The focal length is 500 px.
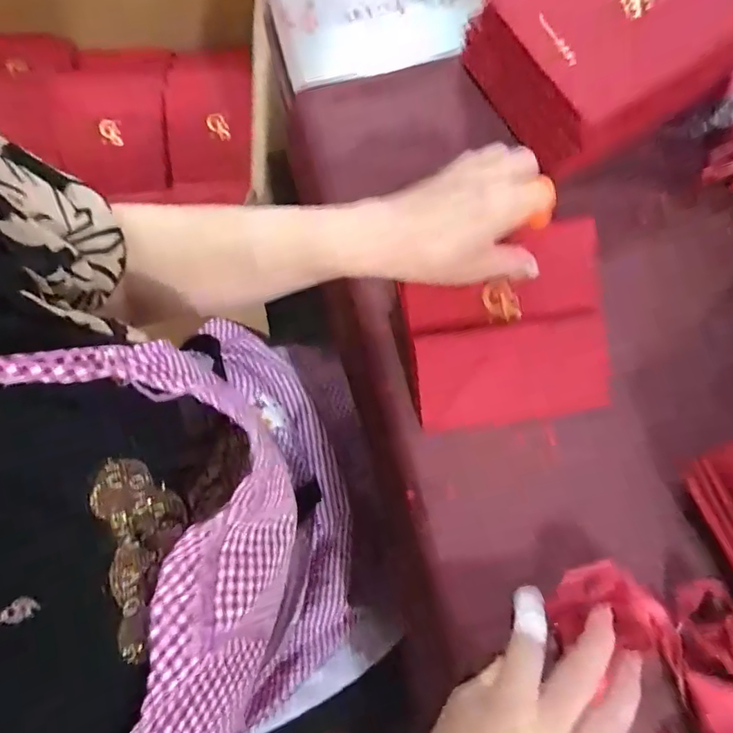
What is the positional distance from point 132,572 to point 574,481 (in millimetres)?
303

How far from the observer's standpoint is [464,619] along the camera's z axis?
385mm

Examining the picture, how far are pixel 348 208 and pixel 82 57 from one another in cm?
68.0

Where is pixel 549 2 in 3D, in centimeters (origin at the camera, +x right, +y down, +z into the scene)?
(13.9, -27.7, 38.3)

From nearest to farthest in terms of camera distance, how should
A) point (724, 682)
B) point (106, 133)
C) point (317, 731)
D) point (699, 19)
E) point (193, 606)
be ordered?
point (193, 606) < point (724, 682) < point (699, 19) < point (317, 731) < point (106, 133)

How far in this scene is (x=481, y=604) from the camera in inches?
15.40

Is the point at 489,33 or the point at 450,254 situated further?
the point at 489,33

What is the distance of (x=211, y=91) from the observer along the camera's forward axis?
708mm

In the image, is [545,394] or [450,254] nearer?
[450,254]

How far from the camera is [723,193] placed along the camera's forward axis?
411 mm

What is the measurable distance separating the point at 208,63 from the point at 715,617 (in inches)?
33.15

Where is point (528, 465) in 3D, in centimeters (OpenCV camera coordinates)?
(12.0, 7.3, 37.4)

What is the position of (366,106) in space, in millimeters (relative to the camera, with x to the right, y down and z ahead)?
(0, -224, 435)

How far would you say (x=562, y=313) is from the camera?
368 millimetres

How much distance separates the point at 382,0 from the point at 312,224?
29.3 centimetres

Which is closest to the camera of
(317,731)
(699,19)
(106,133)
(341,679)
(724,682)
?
(724,682)

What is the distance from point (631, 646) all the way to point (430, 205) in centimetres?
30.6

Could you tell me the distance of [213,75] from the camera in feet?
2.305

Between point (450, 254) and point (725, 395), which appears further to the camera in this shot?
point (725, 395)

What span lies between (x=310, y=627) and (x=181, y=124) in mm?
675

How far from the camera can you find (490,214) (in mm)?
306

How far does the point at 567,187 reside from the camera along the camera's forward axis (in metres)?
0.411

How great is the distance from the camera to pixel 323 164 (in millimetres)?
431
